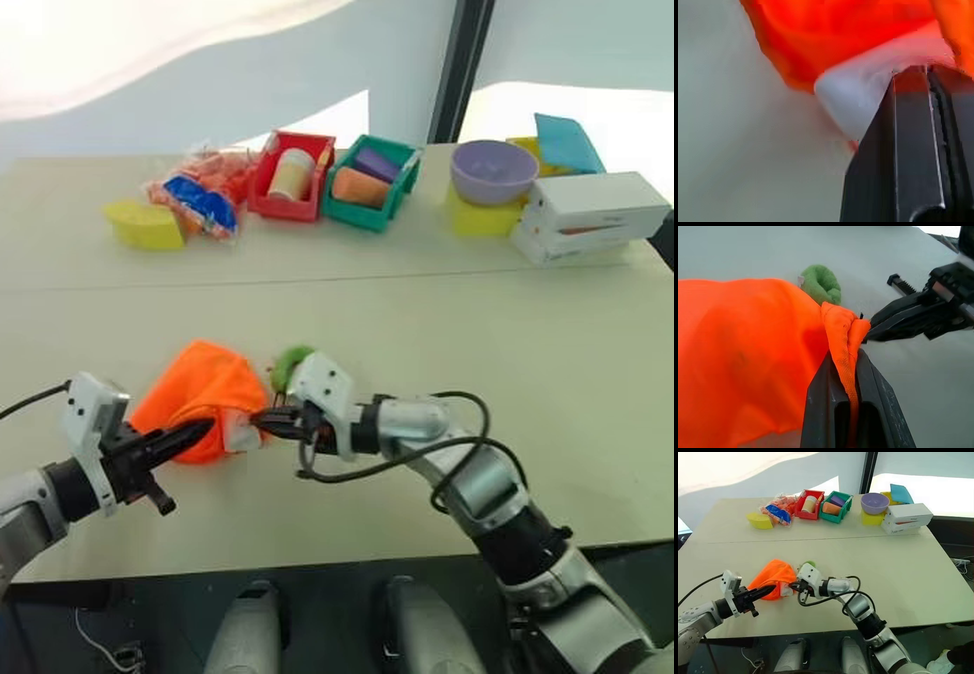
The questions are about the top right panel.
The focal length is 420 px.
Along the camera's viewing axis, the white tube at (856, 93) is 11.5 cm out.
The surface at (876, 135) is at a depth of 7.2 cm.
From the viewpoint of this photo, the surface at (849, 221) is 6.3 cm away.
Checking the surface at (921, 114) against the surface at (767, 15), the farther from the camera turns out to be the surface at (767, 15).
